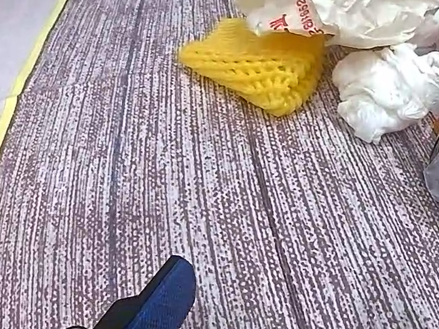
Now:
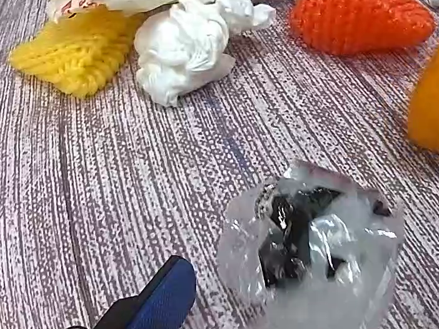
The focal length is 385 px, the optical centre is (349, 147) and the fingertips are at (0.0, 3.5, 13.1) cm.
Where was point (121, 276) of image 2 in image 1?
[339, 297]
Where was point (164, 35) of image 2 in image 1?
[381, 77]
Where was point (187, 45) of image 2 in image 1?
[404, 91]
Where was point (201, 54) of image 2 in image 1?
[417, 104]
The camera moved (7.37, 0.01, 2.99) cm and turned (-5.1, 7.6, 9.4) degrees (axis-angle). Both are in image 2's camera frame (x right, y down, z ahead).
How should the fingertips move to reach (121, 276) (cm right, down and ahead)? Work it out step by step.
In image 1: (339, 297)
Lens distortion: too large to triangulate
Depth by eye ≈ 12.5 cm
Right of the camera ≈ -8.9 cm
Down from the camera ≈ 5.0 cm
From the fingertips = (right, down, depth) - fingertips = (-8.9, 5.0, 12.5) - (0.0, 3.5, 13.1) = (-8.9, 1.5, -0.6) cm
Between the fingers? no
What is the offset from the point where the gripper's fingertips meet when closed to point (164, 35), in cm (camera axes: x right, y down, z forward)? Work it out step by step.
In image 1: (381, 77)
Lens distortion: too large to triangulate
Depth by eye ≈ 16.8 cm
Right of the camera ≈ -9.1 cm
Down from the camera ≈ -5.5 cm
From the fingertips = (right, down, depth) - fingertips = (-9.1, -5.5, 16.8) - (0.0, 3.5, 13.1) = (-9.1, -9.0, 3.7) cm
Between the fingers? no
